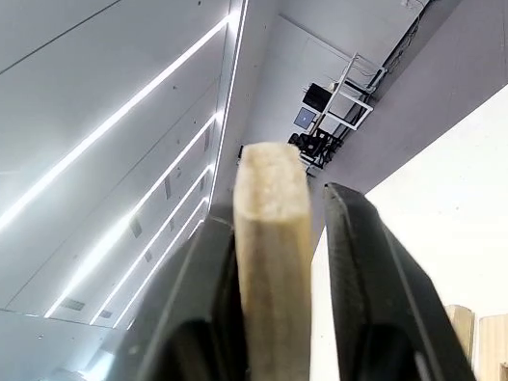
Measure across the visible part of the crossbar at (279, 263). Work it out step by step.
True size ≈ 1.6 cm
Edge pixels: (237, 263), (310, 263)
Size in the image = 310 - 237 = 73 px
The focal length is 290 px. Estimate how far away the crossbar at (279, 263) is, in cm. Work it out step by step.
Depth = focal length × true size / size in the image = 290 × 1.6 / 73 = 6.4 cm
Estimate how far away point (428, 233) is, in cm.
37.3
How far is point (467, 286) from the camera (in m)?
0.272
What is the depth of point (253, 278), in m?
0.062
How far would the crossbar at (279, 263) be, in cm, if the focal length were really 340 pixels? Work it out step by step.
Depth = focal length × true size / size in the image = 340 × 1.6 / 73 = 7.5 cm
